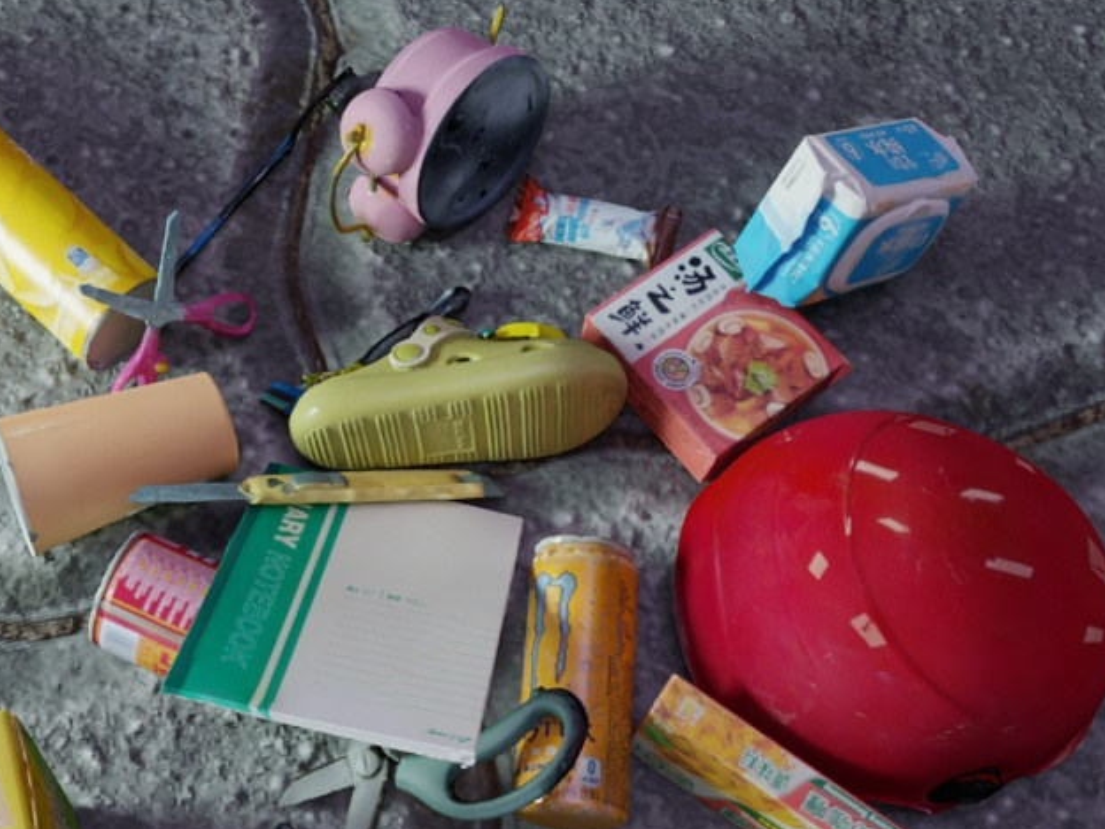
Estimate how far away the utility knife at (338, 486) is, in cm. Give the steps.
Edge pixels: (132, 491), (494, 484)
Physical span parallel to the image plane ≈ 19.9 cm
Span in the image = √((494 − 132)² + (491 − 484)²) = 362 px
Focal length ≈ 1620 px
Depth = focal length × physical span ÷ span in the image = 1620 × 19.9 ÷ 362 = 89.1 cm
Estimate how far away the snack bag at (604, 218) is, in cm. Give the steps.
Edge pixels: (512, 207), (674, 243)
Physical span parallel to the image plane ≈ 10.2 cm
Span in the image = √((674 − 512)² + (243 − 207)²) = 166 px
Depth = focal length × physical span ÷ span in the image = 1620 × 10.2 ÷ 166 = 99.5 cm
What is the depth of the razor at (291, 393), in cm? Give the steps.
Edge pixels: (267, 406), (471, 297)
Physical span parallel to the image plane ≈ 13.6 cm
Span in the image = √((471 − 267)² + (406 − 297)²) = 231 px
Depth = focal length × physical span ÷ span in the image = 1620 × 13.6 ÷ 231 = 95.4 cm
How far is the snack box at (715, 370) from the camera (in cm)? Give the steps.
Edge pixels: (652, 267), (776, 427)
Physical span parallel to the image plane ≈ 11.8 cm
Span in the image = √((776 − 652)² + (427 − 267)²) = 202 px
Depth = focal length × physical span ÷ span in the image = 1620 × 11.8 ÷ 202 = 94.6 cm
